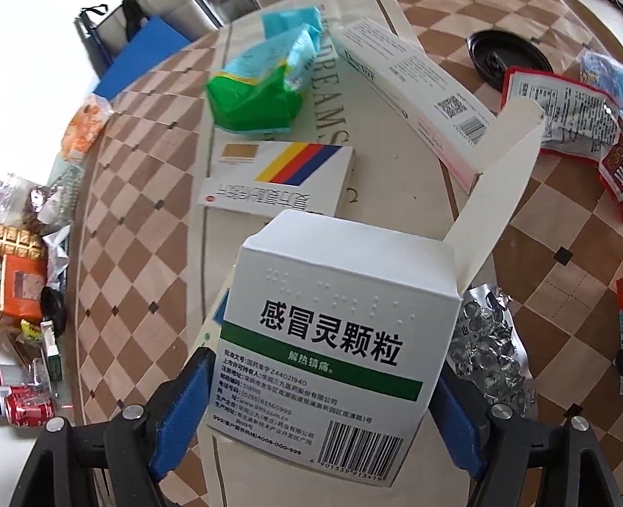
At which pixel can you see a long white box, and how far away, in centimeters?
(412, 92), 19.4 centimeters

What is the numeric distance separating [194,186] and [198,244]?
0.212ft

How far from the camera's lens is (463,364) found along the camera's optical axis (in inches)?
5.55

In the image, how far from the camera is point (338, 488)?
0.17m

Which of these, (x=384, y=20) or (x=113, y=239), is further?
(x=113, y=239)

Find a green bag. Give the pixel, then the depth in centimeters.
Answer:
(255,92), 24.1 centimeters

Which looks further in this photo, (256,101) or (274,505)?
(256,101)

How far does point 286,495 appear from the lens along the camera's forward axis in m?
0.18

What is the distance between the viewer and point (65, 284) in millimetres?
359

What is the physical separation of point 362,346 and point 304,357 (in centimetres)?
1.9

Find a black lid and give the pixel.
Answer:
(505, 57)

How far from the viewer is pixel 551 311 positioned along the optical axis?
0.497 feet

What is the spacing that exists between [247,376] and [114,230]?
33.5 cm

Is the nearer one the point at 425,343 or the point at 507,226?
the point at 425,343

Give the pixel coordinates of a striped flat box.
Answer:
(279,175)

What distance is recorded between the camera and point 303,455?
0.09 m

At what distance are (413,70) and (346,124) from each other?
7.5cm

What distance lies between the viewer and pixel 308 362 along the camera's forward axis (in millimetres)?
92

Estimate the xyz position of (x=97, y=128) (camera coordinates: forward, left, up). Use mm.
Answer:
(433, 407, 243)

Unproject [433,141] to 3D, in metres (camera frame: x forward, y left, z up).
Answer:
(0.196, -0.088, 0.082)

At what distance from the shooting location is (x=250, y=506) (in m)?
0.19
